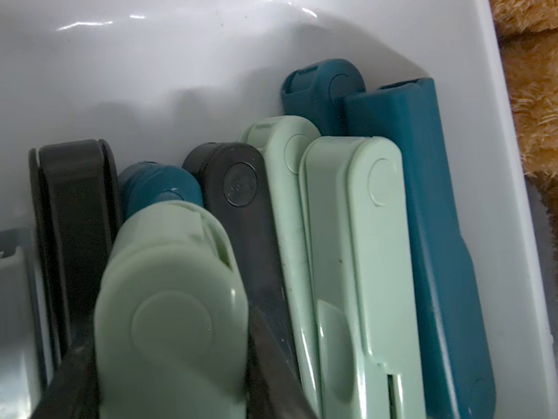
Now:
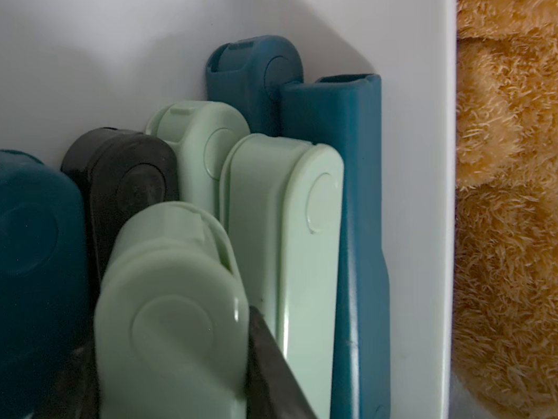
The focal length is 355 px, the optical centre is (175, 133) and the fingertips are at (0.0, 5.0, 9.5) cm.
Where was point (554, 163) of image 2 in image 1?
out of view
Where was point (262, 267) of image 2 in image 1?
[338, 235]
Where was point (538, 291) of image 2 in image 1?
out of view
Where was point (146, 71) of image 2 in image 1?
[236, 99]
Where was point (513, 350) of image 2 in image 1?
out of view
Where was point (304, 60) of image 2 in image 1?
[365, 74]
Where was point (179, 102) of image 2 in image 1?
[262, 119]
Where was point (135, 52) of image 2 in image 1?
[226, 86]
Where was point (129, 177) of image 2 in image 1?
[230, 175]
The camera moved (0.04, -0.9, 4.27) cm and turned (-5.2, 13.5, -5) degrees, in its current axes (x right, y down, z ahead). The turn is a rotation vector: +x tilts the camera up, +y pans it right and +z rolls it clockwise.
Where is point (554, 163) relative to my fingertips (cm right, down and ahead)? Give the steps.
Same point in image 1: out of view, so can't triangulate
Depth by eye ~ 19.7 cm
Right of the camera = (x - centre x) * depth / focal length = (554 - 175) * 19.7 / 355 = 21.0 cm
Down from the camera = (y - centre y) * depth / focal length = (163 - 133) * 19.7 / 355 = 1.7 cm
Offset = (right, down, depth) - fingertips = (21.0, 1.7, 19.7) - (0.0, 5.0, 9.5) = (21.0, -3.3, 10.2) cm
Is that point where the fingertips would close? no
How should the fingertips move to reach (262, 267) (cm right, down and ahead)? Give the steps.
Same point in image 1: (338, 235)
Lens distortion: small
With the camera's turn undone = (338, 235) rotated by (5.2, -13.5, 5) degrees = (236, 204)
Shift in y = 204 - 267 = -63 px
Pixels from centre = 204 - 133 = 71 px
Depth = (focal length * move down - pixels from centre * move ahead) / shift = (355 * (-0.9) - 71 * 4.27) / (-63) = (-319.5 - 303.17) / (-63) = -622.67 / (-63) = 9.9 cm
Right of the camera ~ 2.4 cm
Down from the camera ~ 3.5 cm
Offset = (right, down, depth) - fingertips = (2.4, 3.5, 9.9) - (0.0, 5.0, 9.5) = (2.4, -1.5, 0.4) cm
Is that point where the fingertips would close? maybe
